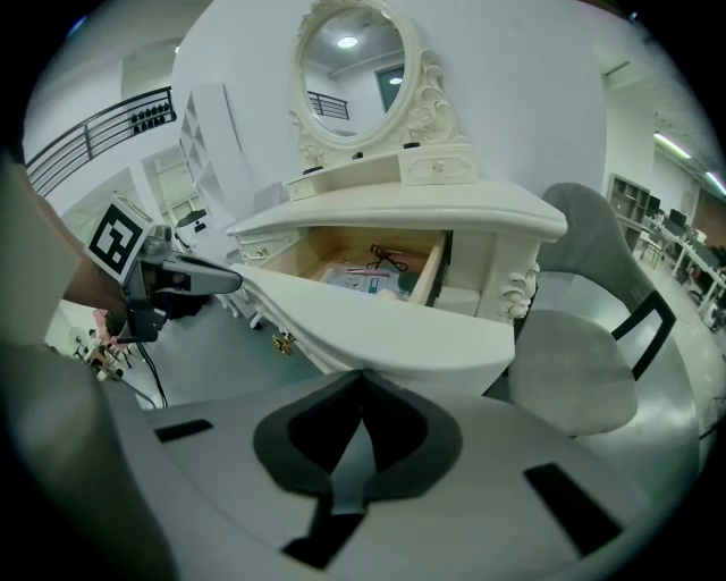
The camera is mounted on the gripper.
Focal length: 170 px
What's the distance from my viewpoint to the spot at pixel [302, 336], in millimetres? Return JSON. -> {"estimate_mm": 139}
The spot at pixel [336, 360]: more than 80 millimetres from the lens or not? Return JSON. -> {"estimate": true}
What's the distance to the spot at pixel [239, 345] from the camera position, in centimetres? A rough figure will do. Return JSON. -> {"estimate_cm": 110}
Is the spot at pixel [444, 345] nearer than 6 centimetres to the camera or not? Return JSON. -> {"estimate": false}
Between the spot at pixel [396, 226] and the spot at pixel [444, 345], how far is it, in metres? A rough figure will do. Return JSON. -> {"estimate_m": 0.18}
